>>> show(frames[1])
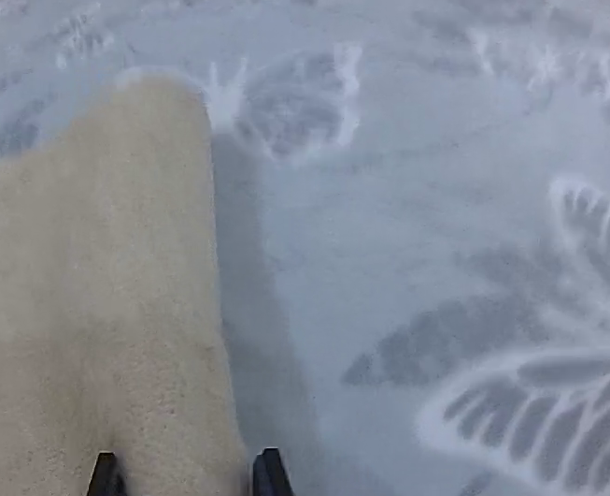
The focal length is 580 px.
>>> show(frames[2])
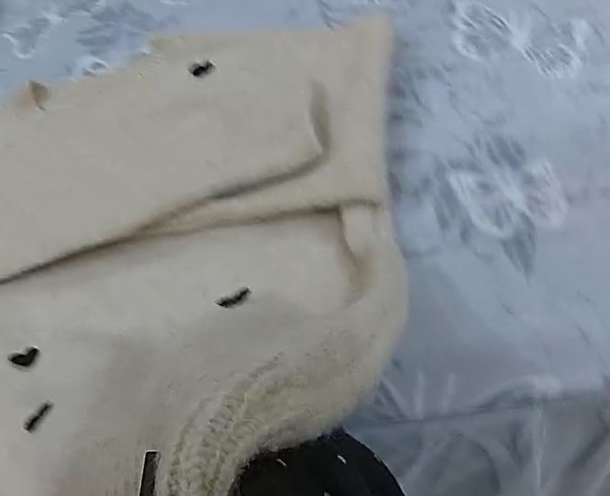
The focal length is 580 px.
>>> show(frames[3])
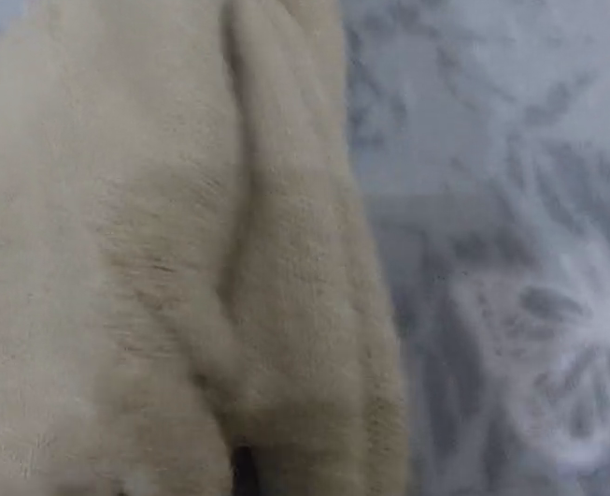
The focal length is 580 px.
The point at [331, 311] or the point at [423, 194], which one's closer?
point at [331, 311]

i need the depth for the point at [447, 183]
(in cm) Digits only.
16.2

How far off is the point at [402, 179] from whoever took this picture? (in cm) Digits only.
17.0

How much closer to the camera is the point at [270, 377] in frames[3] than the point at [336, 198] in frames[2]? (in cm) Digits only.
24.5

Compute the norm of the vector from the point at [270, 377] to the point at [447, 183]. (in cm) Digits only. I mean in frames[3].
8.0

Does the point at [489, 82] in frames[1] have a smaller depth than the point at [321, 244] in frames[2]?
yep

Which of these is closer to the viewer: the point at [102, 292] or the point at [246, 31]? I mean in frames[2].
point at [102, 292]

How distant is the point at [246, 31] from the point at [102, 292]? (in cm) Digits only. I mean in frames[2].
27.7

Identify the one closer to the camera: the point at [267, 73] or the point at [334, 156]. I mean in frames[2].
point at [334, 156]

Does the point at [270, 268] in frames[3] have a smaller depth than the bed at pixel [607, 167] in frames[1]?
yep

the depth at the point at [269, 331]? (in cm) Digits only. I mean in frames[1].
17.0

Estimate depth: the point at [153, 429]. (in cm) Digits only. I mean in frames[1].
11.4

